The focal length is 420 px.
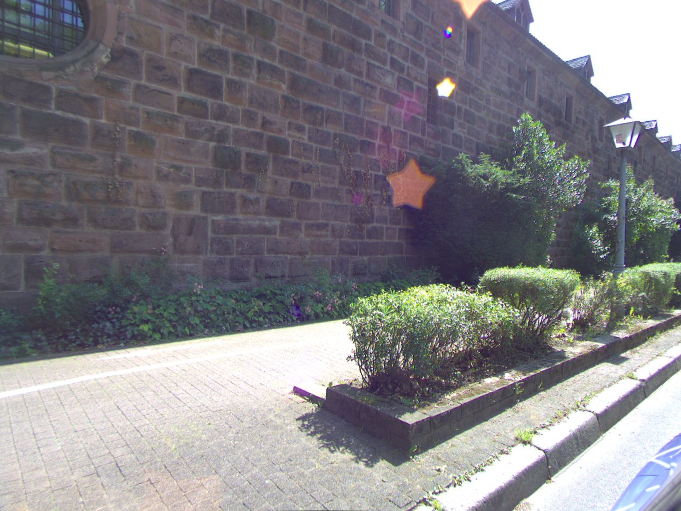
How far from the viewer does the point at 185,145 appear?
23.3 feet

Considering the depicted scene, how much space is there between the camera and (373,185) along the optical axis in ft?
34.3

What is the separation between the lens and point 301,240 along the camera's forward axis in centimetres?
895

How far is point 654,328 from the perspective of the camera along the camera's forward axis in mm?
6576

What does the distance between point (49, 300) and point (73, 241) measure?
3.77ft

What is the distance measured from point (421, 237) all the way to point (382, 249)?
1433mm

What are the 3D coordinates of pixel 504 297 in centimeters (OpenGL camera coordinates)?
(193, -48, -508)

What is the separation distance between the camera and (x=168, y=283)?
22.4ft

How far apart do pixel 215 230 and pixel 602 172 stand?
21637mm

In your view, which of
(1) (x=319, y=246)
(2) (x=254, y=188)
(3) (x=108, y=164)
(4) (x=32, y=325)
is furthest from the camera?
(1) (x=319, y=246)

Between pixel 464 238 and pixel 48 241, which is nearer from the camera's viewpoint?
pixel 48 241

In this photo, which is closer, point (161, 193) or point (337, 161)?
point (161, 193)

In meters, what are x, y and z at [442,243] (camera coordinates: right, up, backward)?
(2.67, 0.29, -11.13)

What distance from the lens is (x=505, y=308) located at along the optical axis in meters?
5.14

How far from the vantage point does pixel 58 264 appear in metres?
5.12

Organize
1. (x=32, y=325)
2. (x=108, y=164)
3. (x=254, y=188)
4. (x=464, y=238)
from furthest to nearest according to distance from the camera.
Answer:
(x=464, y=238), (x=254, y=188), (x=108, y=164), (x=32, y=325)

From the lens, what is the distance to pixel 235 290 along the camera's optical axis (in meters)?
7.82

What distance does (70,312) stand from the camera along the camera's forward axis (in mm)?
5074

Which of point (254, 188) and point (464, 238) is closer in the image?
point (254, 188)

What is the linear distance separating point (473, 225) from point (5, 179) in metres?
9.68

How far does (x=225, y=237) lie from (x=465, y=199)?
629 centimetres

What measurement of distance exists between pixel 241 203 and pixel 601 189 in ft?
63.8

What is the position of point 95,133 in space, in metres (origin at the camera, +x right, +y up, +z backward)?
(-3.68, 1.76, -6.17)
